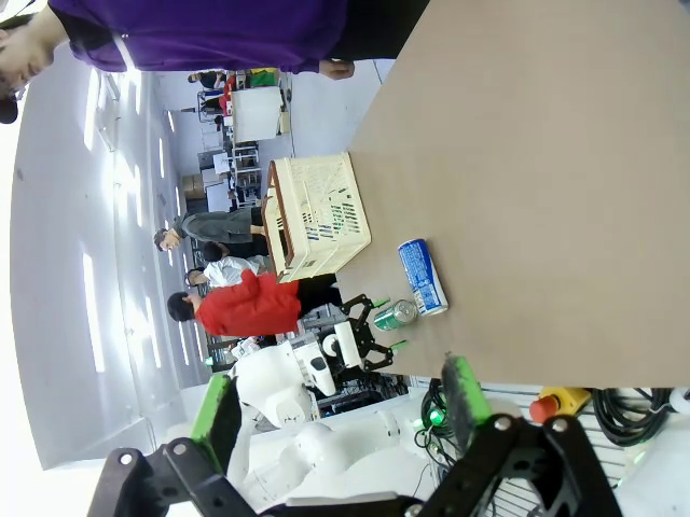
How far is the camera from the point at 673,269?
0.251 m
